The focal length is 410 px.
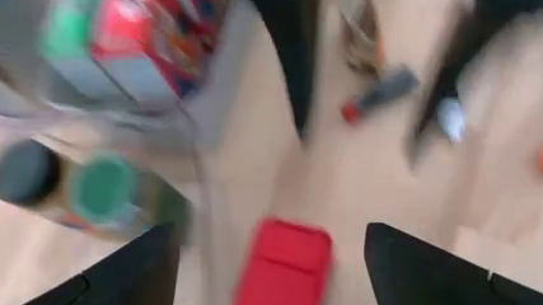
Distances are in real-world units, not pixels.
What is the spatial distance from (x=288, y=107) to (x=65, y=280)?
0.809 feet

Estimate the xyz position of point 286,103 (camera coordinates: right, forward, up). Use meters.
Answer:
(0.013, 0.371, 0.043)

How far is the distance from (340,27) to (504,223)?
21.5 cm

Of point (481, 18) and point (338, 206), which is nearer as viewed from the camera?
point (481, 18)

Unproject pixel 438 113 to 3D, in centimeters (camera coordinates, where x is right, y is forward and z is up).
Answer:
(7.1, 18.3, 1.6)

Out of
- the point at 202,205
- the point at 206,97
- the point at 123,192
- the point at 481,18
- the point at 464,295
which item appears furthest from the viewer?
the point at 206,97

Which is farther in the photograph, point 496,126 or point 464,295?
point 496,126

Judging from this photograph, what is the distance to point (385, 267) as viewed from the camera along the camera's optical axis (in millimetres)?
96

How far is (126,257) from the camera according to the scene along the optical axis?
0.080 metres

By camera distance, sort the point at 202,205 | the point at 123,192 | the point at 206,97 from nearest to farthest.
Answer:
1. the point at 123,192
2. the point at 202,205
3. the point at 206,97

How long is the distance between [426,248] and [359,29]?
0.265m

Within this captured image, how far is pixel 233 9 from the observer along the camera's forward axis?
0.414m

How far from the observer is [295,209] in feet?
1.092

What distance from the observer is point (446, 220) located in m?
0.312

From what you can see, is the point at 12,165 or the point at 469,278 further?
the point at 12,165

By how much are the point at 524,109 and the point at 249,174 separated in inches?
8.69

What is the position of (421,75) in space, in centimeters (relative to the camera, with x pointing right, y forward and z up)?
(12.5, 36.1, 6.4)

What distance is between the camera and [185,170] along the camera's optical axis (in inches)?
14.22

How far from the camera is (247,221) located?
0.335 meters

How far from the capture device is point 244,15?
41.4cm

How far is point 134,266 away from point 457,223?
0.286 m

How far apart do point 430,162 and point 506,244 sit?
7.8 centimetres

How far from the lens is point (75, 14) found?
0.910 ft
